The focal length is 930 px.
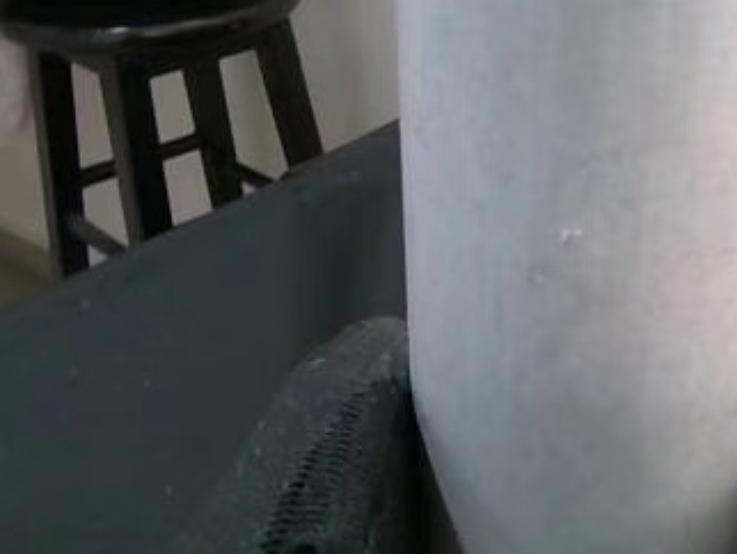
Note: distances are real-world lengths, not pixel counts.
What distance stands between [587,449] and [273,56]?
2.646 ft

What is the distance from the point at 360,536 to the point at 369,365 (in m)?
0.02

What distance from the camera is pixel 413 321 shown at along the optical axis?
7.4 cm

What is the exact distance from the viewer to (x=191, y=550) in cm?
6.7

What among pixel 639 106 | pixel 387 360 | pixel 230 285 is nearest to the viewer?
pixel 639 106

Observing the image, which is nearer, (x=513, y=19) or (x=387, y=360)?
(x=513, y=19)

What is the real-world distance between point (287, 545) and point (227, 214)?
31.5 cm

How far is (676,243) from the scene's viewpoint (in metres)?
0.06

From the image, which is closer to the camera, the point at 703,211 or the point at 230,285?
the point at 703,211

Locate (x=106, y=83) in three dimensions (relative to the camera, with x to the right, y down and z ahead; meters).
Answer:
(-0.207, -0.156, 0.777)

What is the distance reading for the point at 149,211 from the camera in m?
0.83

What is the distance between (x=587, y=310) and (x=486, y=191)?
0.034ft

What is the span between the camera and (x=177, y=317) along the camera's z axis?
0.32m

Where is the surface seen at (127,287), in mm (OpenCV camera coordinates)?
(-81, 3, 333)

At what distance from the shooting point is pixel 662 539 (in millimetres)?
70

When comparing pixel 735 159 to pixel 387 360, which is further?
pixel 387 360

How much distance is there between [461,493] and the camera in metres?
0.08

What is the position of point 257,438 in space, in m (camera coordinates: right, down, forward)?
(-0.008, 0.012, 0.075)

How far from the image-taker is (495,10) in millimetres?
57

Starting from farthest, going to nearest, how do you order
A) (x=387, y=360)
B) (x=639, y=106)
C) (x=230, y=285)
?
1. (x=230, y=285)
2. (x=387, y=360)
3. (x=639, y=106)

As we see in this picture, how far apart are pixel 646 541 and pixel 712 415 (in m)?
0.01

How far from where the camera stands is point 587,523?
0.230ft
